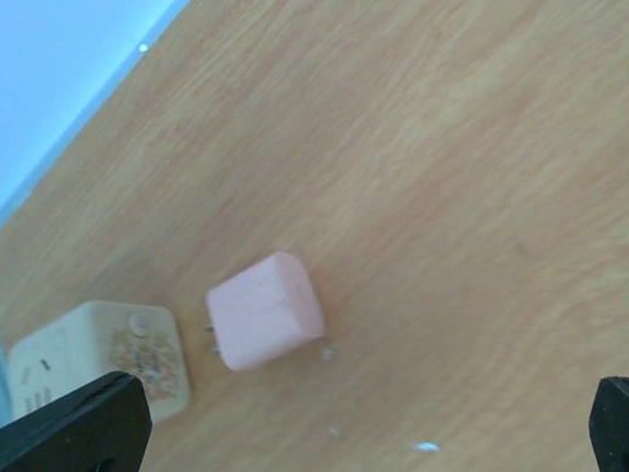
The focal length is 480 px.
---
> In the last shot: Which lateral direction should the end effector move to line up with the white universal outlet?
left
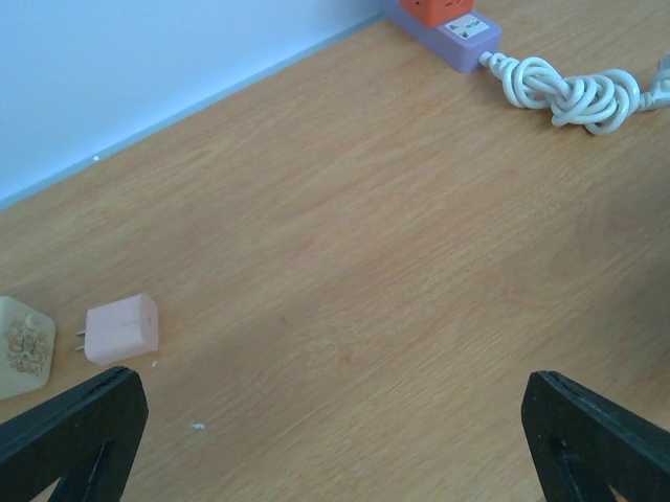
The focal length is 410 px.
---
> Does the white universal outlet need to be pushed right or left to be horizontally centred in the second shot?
left
